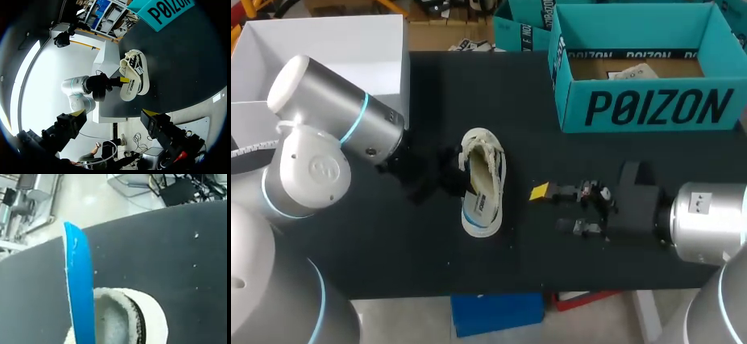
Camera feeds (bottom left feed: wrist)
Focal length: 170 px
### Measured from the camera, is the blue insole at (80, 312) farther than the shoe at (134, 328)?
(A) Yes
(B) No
B

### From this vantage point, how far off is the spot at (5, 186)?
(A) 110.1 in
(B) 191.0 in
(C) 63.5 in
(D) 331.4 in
C

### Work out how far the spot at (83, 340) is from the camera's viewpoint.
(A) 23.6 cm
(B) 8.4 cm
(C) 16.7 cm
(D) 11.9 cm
B

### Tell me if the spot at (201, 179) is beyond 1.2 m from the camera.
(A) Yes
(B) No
B

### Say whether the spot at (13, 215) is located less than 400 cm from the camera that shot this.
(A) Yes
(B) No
A

